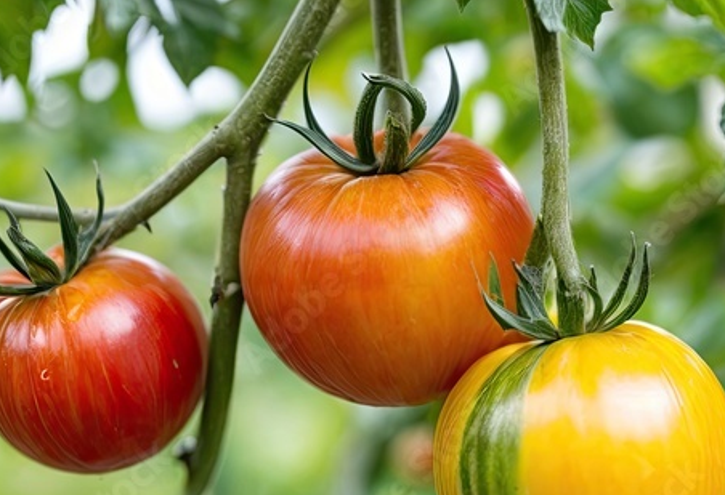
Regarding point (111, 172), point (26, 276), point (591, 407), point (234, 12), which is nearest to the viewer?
point (591, 407)

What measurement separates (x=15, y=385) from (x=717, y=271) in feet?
2.33

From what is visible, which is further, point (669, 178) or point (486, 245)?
point (669, 178)

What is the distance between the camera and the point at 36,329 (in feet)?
1.30

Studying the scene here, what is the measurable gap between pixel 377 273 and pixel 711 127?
74 cm

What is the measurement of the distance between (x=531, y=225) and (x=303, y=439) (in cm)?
276

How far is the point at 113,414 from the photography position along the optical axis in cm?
40

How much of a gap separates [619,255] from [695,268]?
0.30ft

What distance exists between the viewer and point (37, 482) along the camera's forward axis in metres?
3.92

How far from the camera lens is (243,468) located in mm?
2971

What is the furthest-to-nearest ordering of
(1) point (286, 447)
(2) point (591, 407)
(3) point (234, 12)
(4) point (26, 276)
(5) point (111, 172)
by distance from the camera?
(1) point (286, 447) > (5) point (111, 172) > (3) point (234, 12) > (4) point (26, 276) > (2) point (591, 407)

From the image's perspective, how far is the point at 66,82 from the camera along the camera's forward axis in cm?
84

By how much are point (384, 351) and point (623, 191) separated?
0.61 metres

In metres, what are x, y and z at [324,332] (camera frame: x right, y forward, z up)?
(-0.01, 0.37, -0.02)

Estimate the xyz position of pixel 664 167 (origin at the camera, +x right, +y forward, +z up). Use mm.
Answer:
(230, 978, 61)

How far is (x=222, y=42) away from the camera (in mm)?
598

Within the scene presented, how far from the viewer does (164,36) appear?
519 mm

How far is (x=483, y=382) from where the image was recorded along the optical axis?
36cm

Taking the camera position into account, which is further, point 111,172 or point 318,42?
point 111,172

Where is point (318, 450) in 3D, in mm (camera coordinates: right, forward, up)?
(-100, 3007, -468)

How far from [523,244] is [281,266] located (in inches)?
2.9

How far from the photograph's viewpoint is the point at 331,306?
0.37 meters
